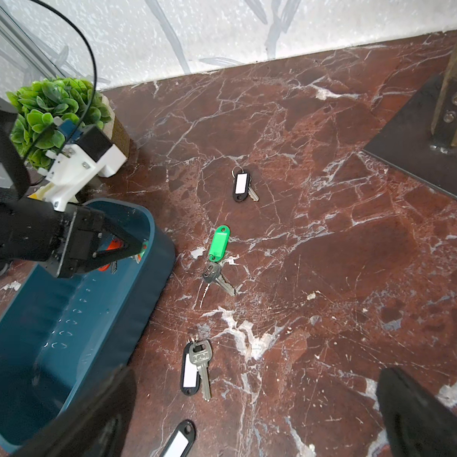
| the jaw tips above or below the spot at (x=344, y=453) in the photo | above |
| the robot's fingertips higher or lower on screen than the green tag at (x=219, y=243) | lower |
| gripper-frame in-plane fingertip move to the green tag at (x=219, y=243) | left: 4.9 cm, then down: 7.5 cm |
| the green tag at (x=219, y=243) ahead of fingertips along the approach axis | 22.8 cm |
